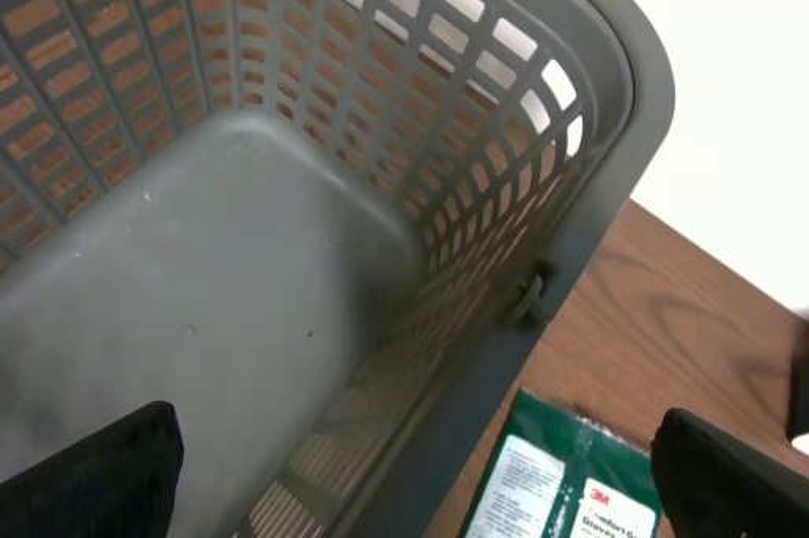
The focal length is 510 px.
The green packet at (567, 488): which way does the grey plastic basket at (392, 126) have to move to get there, right or left?

right

Assuming the grey plastic basket at (392, 126) stays put, should the green packet at (567, 488) be carried down or up in the picture to reach it?

up

